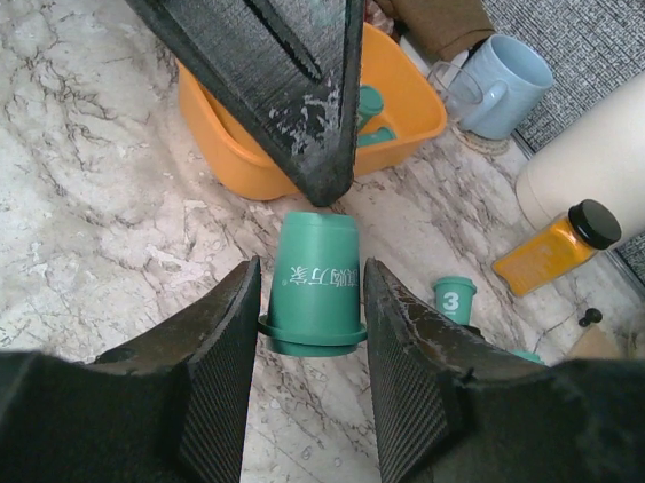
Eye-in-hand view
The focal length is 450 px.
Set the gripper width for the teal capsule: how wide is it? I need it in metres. Roughly 0.027 metres.
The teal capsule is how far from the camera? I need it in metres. I'd say 0.132 metres.
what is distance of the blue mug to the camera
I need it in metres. I'd say 0.494 metres.
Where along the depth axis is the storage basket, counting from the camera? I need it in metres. The depth is 0.466 metres.
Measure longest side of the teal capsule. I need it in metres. It's 0.042 metres long.
